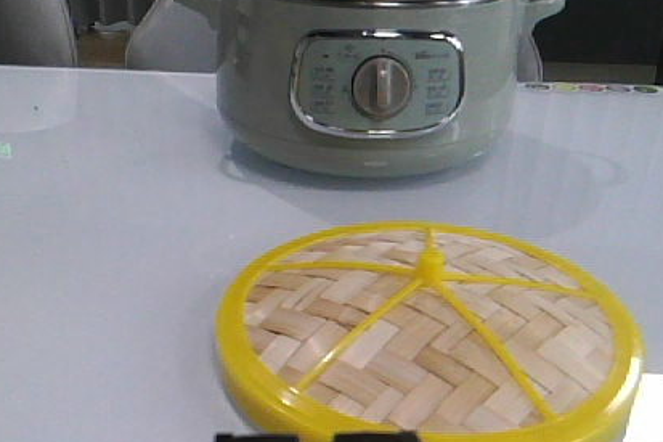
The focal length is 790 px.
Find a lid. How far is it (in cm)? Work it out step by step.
Pixel: (467, 338)
Edge pixels: (222, 307), (633, 393)
Size in pixels = sqrt((633 - 222)^2 + (393 - 307)^2) = 420 px
Physical size: about 20.6 cm
Distance from the camera = focal length * physical size / size in pixels = 790 * 20.6 / 420 = 38.7 cm
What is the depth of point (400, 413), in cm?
34.3
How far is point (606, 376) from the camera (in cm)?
37.2
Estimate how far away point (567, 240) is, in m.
0.54
